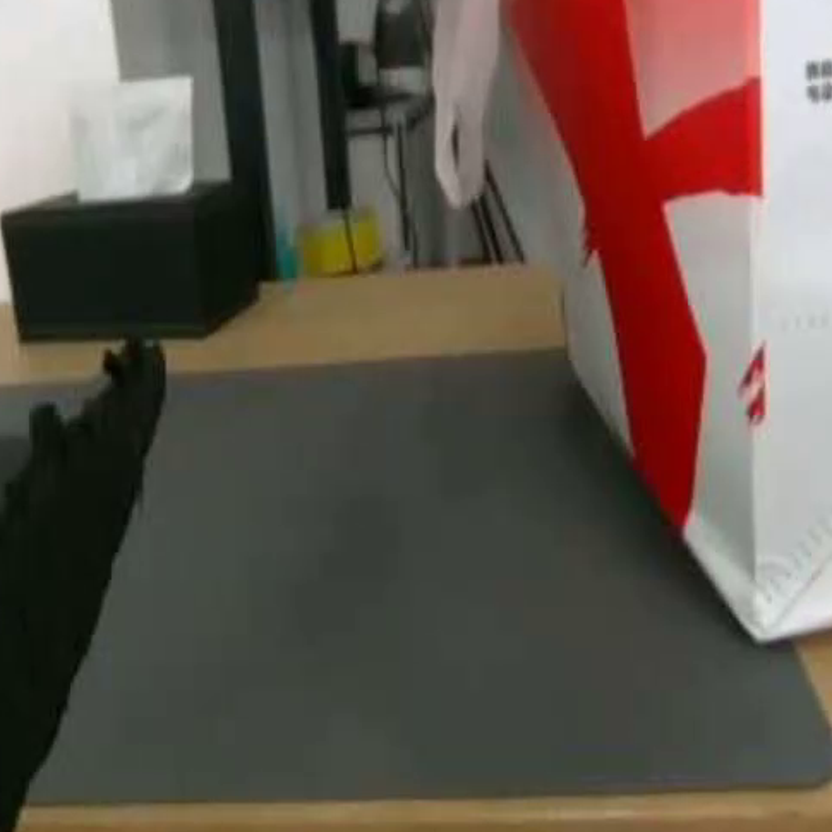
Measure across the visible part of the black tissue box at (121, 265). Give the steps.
Actual size ≈ 22.9 cm
Edge pixels: (9, 275), (257, 255)
Size in pixels = √((257 - 9)² + (275 - 255)²) = 249 px
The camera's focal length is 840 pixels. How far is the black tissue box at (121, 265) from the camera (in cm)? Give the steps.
Depth = focal length × actual size / size in pixels = 840 × 22.9 / 249 = 77.3 cm
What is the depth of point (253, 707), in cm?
33.6
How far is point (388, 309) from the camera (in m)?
0.79
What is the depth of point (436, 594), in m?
0.39
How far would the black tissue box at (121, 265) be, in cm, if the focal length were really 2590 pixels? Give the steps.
Depth = focal length × actual size / size in pixels = 2590 × 22.9 / 249 = 238.2 cm
